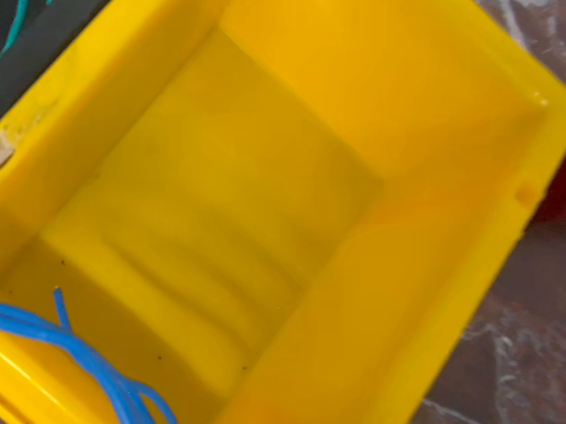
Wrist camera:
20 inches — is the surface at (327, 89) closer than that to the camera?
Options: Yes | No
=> Yes
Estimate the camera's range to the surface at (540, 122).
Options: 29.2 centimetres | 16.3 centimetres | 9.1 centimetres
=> 16.3 centimetres
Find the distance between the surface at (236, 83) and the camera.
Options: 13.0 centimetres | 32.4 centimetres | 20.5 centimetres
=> 20.5 centimetres
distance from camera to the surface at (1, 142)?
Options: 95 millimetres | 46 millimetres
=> 95 millimetres
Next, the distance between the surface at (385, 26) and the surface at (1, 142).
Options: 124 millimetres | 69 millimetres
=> 124 millimetres
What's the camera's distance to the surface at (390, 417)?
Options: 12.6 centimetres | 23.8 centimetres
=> 12.6 centimetres
